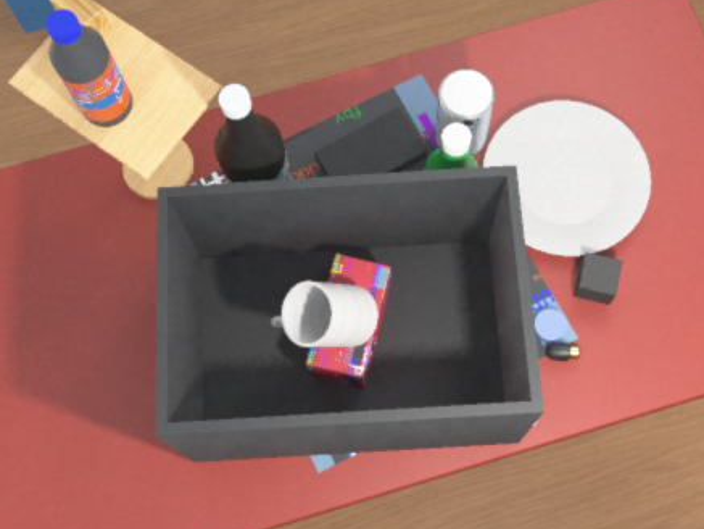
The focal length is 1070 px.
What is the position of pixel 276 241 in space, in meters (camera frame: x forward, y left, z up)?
(1.286, 0.091, 0.028)

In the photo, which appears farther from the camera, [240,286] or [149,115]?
[240,286]

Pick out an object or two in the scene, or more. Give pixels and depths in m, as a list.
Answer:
- block (81, 7): 1.134 m
- plate (574, 176): 1.350 m
- bottle (87, 70): 1.023 m
- cap (550, 326): 1.283 m

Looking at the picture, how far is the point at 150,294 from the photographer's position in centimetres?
133.0

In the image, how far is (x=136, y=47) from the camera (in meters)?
1.17

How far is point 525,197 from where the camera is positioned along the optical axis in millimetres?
1344

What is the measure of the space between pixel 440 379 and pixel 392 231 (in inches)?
7.30

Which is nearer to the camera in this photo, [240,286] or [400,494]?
[240,286]

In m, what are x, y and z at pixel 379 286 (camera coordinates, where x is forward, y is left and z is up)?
(1.239, -0.032, -0.025)

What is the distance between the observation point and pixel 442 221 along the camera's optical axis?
49.28 inches

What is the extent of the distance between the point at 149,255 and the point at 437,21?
123.5cm

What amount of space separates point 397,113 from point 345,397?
1.196 ft

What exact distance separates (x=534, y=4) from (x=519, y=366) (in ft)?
4.74

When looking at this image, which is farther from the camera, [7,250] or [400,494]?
[400,494]

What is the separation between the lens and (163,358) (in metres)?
1.08

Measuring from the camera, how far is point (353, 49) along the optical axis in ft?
7.73

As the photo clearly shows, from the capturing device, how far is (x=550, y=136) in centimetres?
136.7

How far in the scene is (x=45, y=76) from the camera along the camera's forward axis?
1.16 metres
